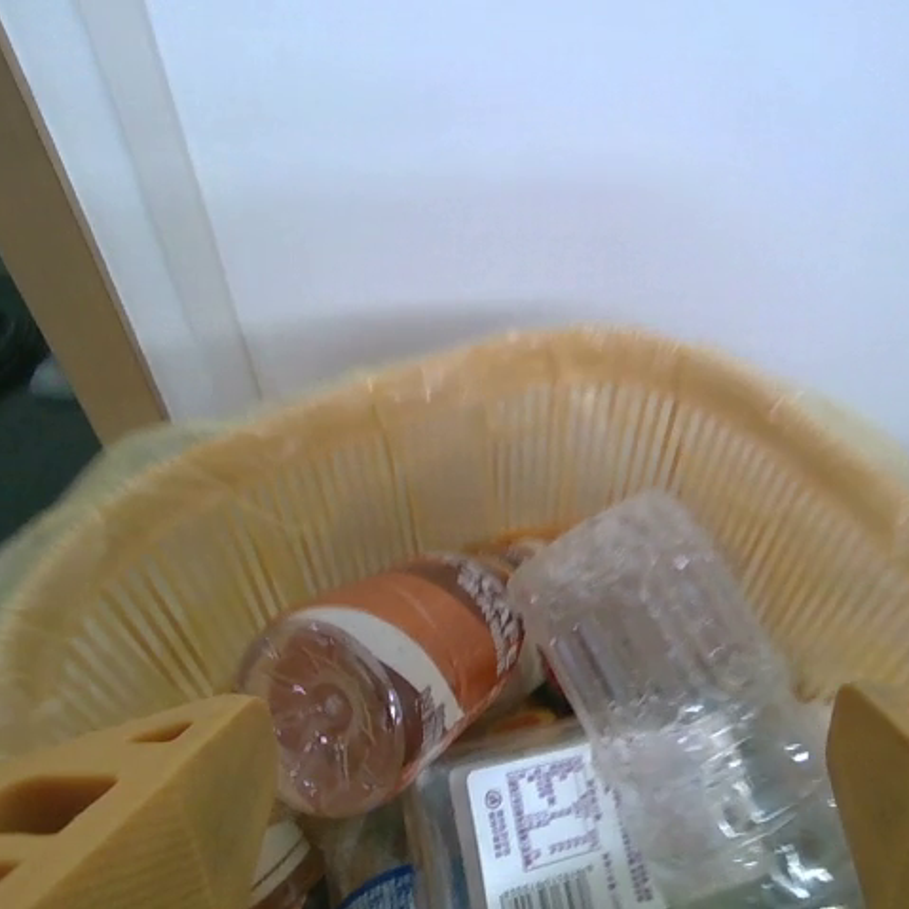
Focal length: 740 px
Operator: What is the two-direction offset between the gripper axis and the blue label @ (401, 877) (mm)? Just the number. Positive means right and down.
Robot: -49, 171
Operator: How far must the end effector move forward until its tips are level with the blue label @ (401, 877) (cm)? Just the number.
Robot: 9
